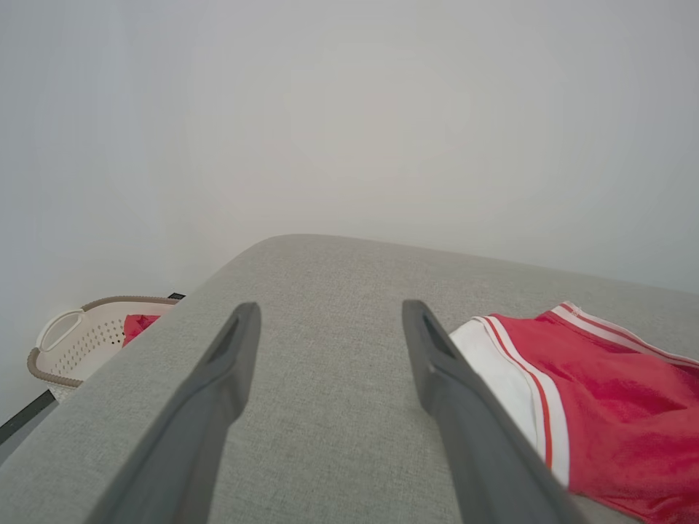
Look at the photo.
The depth of the surface at 146,164 is 78.9 cm.
Looking through the camera, the surface at 443,55 is about 55.6 cm away.
The distance between the lens and the surface at 255,473 is 22.6 cm.
Looking through the camera, the surface at 370,30 is about 56.1 cm away.
The depth gap between the surface at 374,311 and the farther surface at 132,239 is 43.2 cm.
The distance between the lens and the surface at 127,234 is 78.3 cm.
The straight-line distance between the surface at 127,234 and the surface at 146,164 is 16.5 cm.
